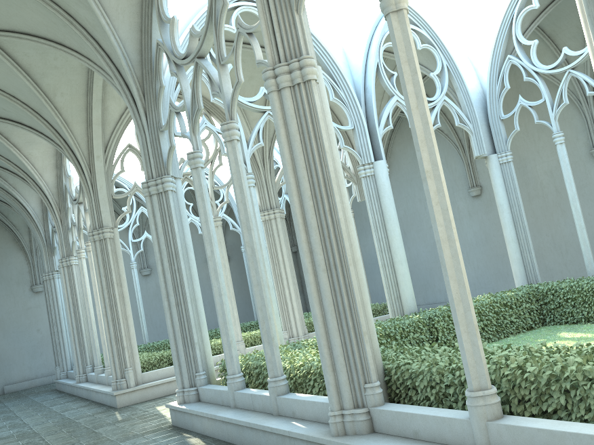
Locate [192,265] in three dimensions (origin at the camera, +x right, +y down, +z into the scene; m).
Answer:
(-1.77, 0.72, 10.09)

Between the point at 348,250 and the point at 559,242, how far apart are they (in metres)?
14.4

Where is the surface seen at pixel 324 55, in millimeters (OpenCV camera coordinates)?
(562, -3419, 12376)

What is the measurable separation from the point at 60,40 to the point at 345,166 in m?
9.42

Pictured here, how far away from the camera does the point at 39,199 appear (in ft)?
67.7

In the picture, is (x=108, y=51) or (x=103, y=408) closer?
(x=108, y=51)

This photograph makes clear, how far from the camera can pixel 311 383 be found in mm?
7267

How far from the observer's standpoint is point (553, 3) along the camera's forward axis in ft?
47.3

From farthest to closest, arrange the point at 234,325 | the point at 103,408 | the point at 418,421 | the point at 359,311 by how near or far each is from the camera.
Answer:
the point at 234,325 > the point at 103,408 > the point at 359,311 > the point at 418,421

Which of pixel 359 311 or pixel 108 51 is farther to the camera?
pixel 108 51

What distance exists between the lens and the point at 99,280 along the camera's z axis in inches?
545

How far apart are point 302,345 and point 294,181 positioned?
14.7 feet

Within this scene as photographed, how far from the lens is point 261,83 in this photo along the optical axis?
15.6 metres

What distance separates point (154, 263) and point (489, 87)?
17909 millimetres

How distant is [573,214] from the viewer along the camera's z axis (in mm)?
13009

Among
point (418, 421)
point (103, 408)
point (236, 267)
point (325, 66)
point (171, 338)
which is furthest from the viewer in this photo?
point (236, 267)

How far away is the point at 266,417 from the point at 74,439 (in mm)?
4866

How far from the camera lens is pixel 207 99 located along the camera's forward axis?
1610cm

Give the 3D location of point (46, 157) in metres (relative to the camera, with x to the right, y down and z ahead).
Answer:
(-7.27, -1.89, 17.32)

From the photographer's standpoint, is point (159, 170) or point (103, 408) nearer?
point (159, 170)

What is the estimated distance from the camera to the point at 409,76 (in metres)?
4.78

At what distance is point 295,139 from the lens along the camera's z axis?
19.8 ft

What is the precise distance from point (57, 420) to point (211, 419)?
636 centimetres
